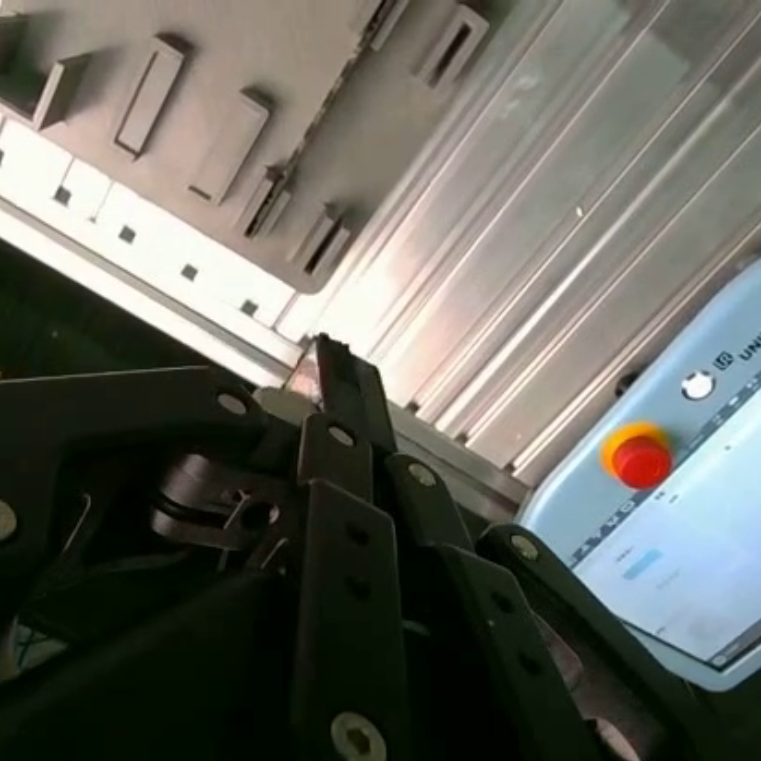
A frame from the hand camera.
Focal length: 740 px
Where along the depth axis is the red button near (641, 460), counting from the camera? (in mm)
400 mm.
What's the minimum gripper opening that fits around the red button near (641, 460)? (in mm)
30 mm.
